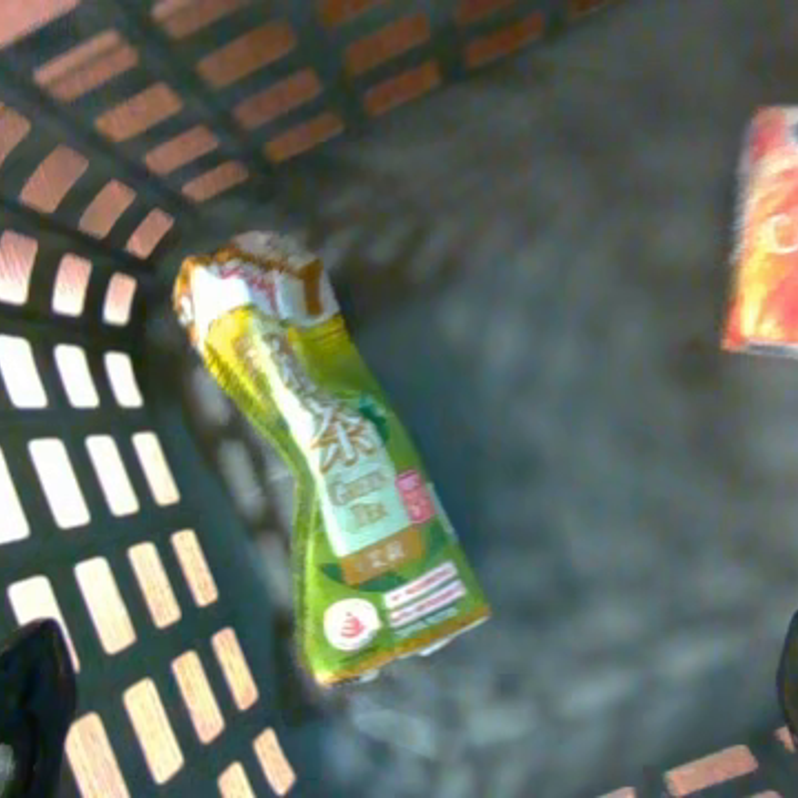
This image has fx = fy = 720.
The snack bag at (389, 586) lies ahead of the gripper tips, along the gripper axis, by 8 cm.
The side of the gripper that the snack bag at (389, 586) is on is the left.
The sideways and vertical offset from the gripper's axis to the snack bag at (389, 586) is 1 cm to the left and 6 cm down.
